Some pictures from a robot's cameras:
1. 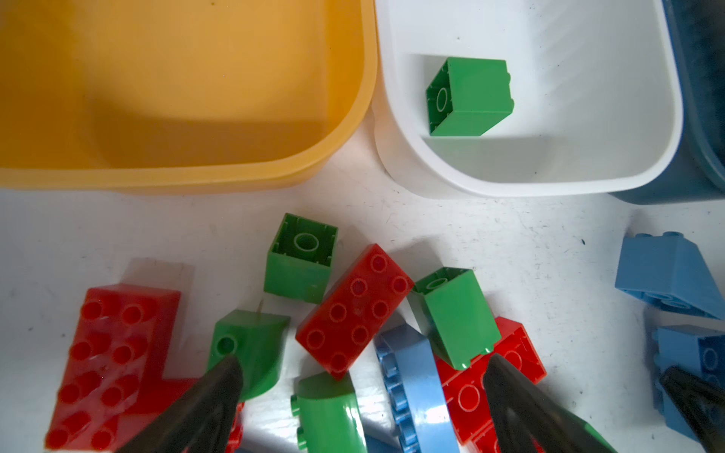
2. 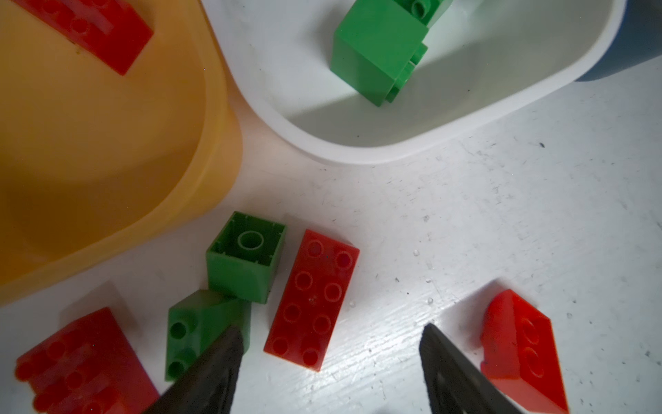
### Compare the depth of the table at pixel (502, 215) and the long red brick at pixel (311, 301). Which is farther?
The table.

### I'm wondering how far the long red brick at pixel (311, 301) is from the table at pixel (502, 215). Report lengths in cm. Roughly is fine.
13 centimetres.

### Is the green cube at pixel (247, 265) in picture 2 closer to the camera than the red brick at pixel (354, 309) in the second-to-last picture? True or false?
True.

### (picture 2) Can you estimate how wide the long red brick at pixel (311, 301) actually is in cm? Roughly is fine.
3 centimetres.

